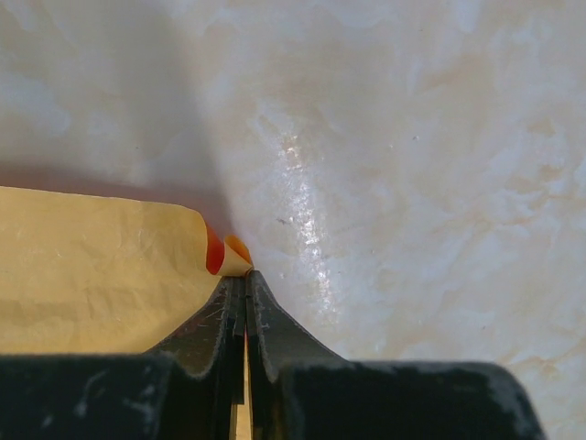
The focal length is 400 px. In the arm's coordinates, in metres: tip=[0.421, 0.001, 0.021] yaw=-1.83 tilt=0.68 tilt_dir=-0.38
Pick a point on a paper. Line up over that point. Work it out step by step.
Paper: pixel (13, 270)
Going straight down, the gripper lands at: (243, 275)
Error right in the image ~ -0.082 m
Error up in the image ~ 0.004 m
Image right, in the arm's axes = (cos(yaw), sin(yaw)) = (cos(-1.83), sin(-1.83)) = (-0.256, -0.967)
Image up, in the arm's axes = (-sin(yaw), cos(yaw)) = (0.967, -0.256)
Move = error right * image right + error up * image up = -0.082 * (-0.256, -0.967) + 0.004 * (0.967, -0.256) = (0.025, 0.078) m
New position = tip + move = (0.421, 0.001) + (0.025, 0.078) = (0.446, 0.079) m
Distance to move = sqrt(0.025**2 + 0.078**2) = 0.082 m
Lined up already (within 0.02 m)? 0.082 >= 0.02, so no
